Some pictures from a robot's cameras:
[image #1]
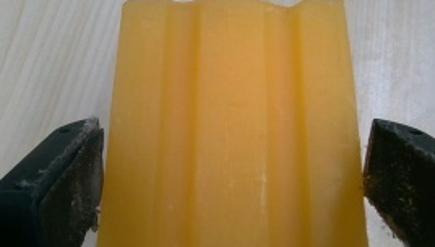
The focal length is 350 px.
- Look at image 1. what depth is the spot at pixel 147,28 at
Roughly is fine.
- 11 centimetres
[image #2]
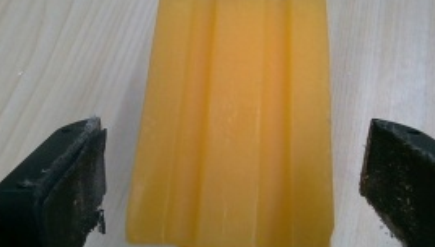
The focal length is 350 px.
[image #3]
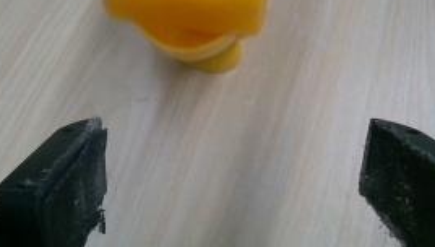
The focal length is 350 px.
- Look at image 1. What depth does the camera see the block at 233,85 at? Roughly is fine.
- 10 centimetres
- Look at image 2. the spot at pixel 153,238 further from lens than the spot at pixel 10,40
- No
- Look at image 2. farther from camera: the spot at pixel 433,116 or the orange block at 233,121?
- The spot at pixel 433,116
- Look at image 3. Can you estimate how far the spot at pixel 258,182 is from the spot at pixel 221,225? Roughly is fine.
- 3 centimetres
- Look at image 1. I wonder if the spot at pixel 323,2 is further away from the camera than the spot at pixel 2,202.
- Yes
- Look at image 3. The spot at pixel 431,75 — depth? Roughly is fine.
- 21 centimetres
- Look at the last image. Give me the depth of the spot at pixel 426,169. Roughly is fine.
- 8 centimetres
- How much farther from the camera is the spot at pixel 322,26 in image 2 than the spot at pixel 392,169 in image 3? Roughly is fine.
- 5 centimetres
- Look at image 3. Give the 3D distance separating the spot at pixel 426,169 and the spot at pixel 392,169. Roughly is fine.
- 1 centimetre
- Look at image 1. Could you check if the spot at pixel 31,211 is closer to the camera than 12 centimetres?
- Yes
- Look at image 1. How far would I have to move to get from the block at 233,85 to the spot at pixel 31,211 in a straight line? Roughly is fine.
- 6 centimetres
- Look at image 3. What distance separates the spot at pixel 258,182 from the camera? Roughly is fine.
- 19 centimetres
